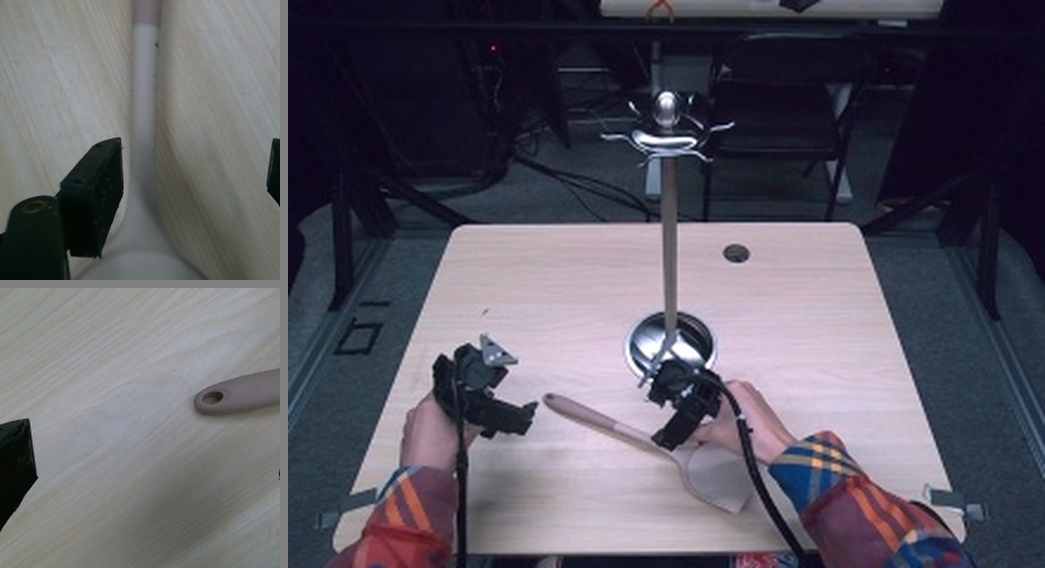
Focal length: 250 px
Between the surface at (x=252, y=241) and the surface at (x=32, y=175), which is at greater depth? The surface at (x=32, y=175).
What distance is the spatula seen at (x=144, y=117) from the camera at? 13.8 cm.
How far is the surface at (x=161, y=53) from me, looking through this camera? 14.3 cm.
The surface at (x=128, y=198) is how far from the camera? 12.9 cm.
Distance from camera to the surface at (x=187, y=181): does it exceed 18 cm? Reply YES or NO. NO.
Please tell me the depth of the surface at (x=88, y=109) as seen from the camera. 14.8 cm.
